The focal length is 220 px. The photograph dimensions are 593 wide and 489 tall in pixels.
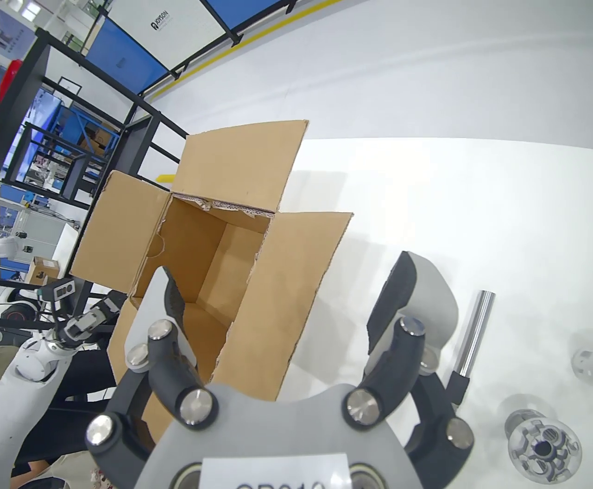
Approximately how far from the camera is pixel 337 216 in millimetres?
178

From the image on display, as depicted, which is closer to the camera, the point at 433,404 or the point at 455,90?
the point at 433,404

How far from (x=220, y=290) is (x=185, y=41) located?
352.9cm

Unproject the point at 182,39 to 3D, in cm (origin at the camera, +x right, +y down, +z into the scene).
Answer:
(-128.7, -256.0, 254.8)

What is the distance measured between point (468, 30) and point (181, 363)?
1712 mm

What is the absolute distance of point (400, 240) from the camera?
328mm

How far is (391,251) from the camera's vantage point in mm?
332

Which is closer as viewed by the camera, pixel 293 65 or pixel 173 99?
pixel 293 65

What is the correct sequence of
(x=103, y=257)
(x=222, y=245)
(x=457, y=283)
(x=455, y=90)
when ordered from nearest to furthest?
(x=457, y=283) → (x=103, y=257) → (x=222, y=245) → (x=455, y=90)

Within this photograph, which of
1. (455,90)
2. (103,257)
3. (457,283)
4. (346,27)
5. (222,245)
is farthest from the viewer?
(346,27)

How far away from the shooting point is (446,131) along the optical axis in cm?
91.9

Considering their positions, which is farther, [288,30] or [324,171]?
[288,30]

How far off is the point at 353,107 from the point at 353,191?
113.0cm

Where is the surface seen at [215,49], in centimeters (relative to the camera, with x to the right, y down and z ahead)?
(-92.6, -252.1, 269.4)

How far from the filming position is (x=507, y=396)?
221 millimetres

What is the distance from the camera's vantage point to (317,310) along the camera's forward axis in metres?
0.378

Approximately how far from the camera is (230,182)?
0.329 meters

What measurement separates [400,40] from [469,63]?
0.463 meters

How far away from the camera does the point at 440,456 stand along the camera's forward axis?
58mm

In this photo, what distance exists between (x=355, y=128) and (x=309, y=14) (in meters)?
1.494

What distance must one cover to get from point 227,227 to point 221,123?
1.906m

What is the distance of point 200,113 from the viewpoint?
2386mm

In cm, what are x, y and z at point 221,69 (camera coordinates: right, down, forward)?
(-75.5, -201.3, 242.3)
